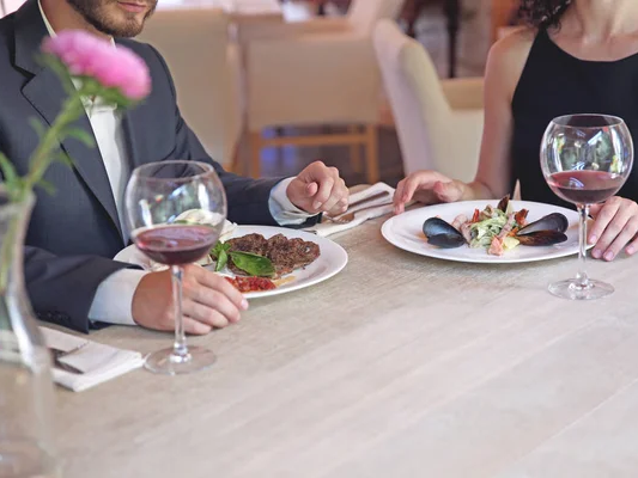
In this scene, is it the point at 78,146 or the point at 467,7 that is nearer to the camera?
the point at 78,146

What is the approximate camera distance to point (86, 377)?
1099 mm

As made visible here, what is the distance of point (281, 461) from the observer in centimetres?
93

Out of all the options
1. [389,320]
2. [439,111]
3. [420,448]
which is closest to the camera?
[420,448]

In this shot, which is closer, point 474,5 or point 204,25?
point 204,25

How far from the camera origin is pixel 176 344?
1168 millimetres

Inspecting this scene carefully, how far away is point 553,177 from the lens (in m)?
1.42

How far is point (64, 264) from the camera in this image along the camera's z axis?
52.6 inches

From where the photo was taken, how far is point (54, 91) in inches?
67.3

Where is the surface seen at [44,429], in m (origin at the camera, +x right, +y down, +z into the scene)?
(-0.24, 0.17, 0.84)

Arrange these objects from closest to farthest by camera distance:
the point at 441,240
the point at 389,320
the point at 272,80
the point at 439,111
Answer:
1. the point at 389,320
2. the point at 441,240
3. the point at 439,111
4. the point at 272,80

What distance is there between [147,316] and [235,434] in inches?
12.7

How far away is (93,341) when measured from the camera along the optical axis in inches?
49.1

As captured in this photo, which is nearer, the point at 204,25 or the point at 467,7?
the point at 204,25

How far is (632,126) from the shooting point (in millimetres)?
2045

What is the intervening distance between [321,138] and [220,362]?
4.31 meters

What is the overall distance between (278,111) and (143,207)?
4.25 metres

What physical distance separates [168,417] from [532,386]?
40 centimetres

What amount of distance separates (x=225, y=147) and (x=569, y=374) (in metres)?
3.86

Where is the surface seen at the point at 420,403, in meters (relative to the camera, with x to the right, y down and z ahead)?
(0.11, 0.18, 1.04)

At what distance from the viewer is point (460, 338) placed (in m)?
1.21

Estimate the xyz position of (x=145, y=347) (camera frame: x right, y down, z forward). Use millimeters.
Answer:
(-218, 136, 1220)

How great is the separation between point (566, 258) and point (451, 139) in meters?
2.15
